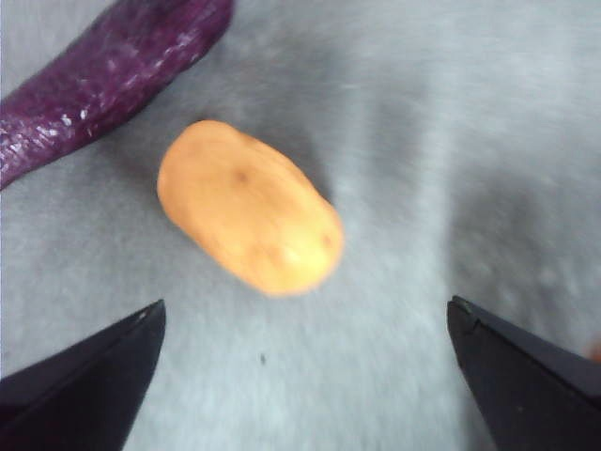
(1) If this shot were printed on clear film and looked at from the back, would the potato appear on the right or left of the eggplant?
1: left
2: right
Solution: 1
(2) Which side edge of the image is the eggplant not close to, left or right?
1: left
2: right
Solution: 2
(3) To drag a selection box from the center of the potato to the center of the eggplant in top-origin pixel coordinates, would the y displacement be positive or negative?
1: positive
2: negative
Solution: 2
